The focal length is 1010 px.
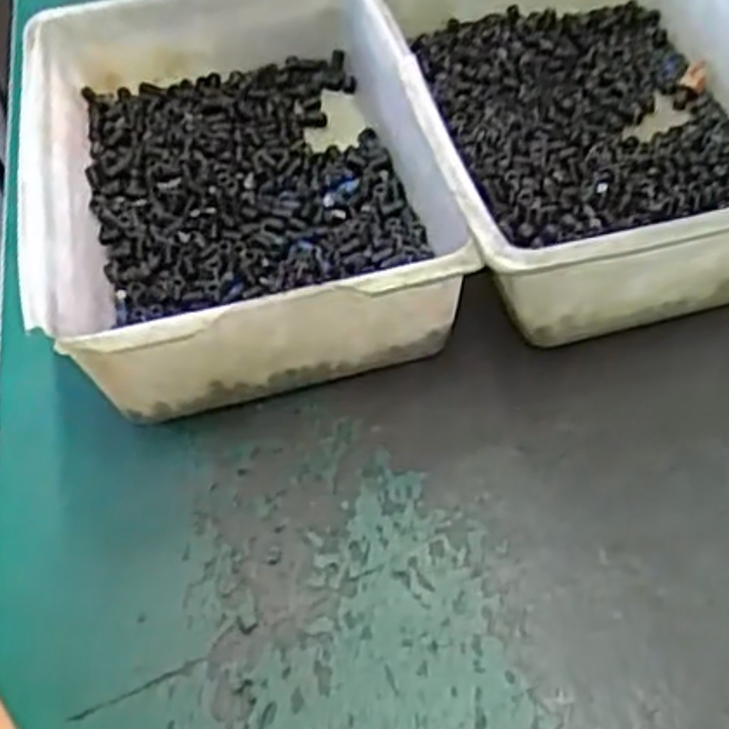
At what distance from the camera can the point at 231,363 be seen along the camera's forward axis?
321 mm

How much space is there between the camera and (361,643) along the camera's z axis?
0.279 m

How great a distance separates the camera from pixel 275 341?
1.036 feet

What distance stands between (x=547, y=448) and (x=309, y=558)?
8.0 cm

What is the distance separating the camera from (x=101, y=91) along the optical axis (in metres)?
0.445

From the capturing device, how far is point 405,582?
288 mm

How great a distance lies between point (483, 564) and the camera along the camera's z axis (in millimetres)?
288

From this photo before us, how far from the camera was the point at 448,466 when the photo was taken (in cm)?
31.2

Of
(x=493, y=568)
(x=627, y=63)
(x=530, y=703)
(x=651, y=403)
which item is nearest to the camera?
(x=530, y=703)

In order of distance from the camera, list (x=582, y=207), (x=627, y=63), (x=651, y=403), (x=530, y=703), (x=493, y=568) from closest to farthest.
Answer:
(x=530, y=703) < (x=493, y=568) < (x=651, y=403) < (x=582, y=207) < (x=627, y=63)

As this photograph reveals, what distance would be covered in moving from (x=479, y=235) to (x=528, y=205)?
5.9 centimetres

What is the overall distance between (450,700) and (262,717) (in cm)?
5.0

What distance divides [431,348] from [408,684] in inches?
4.49

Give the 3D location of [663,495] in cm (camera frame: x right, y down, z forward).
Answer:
(8.8, 3.9, 29.2)

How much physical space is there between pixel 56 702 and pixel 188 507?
6.7 cm

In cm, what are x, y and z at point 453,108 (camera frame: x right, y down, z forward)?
(3.4, -9.7, 38.5)

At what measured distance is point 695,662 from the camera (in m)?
0.259

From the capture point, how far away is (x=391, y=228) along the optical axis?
0.366m

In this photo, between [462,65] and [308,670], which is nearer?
[308,670]

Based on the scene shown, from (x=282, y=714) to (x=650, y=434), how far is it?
0.450ft

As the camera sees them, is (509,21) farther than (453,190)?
Yes

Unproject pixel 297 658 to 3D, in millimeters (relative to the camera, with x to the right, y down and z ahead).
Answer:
(-18, 82, 279)

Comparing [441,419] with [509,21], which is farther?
[509,21]
